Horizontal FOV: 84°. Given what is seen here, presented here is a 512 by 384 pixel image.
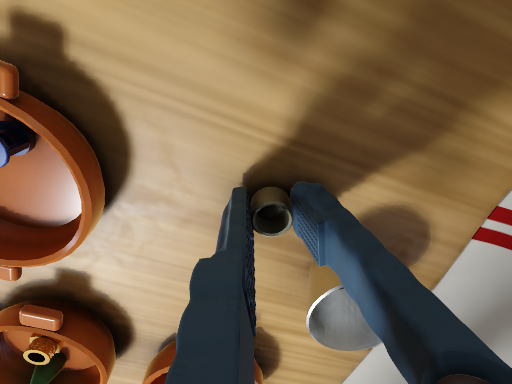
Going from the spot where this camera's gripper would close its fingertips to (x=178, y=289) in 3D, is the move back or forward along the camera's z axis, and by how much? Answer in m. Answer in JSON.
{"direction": "forward", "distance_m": 0.049}

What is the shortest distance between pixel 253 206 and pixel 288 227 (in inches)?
1.08

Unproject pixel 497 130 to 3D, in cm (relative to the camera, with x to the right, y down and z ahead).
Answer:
(16.2, -4.1, 19.0)

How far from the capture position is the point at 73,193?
0.199m

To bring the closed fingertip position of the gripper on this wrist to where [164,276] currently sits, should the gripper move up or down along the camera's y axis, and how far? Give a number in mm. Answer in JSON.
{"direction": "down", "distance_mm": 62}

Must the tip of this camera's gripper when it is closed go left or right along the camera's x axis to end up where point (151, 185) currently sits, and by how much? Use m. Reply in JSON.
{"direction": "left", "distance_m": 0.072}

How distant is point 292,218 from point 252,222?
0.087 ft

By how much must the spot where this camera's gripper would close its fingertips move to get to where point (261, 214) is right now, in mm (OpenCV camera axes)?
(8, 5, 2)

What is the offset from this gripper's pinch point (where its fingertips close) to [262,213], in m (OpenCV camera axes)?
(0.008, 0.005, 0.002)

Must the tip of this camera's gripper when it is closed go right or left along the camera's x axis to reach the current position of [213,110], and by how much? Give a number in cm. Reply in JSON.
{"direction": "left", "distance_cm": 2.3}

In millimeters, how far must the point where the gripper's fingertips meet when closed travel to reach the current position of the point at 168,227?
69

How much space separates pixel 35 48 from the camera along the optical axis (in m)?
0.162

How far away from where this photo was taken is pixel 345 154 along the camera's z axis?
0.642ft

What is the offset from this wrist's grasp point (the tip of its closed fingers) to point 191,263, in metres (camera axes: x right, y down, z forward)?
(-0.051, 0.049, 0.035)

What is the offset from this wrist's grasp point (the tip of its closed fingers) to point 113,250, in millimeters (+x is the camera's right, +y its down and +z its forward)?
(-112, 37, 27)

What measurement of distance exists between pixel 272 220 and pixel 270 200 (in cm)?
3.0

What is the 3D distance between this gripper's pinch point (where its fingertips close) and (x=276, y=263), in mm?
65

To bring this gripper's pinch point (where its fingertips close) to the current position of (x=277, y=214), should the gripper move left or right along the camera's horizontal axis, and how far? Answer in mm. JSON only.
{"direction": "right", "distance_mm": 19}

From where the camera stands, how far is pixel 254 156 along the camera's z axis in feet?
0.640

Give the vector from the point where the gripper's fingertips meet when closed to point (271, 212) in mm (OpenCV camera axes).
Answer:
(15, 4, 2)
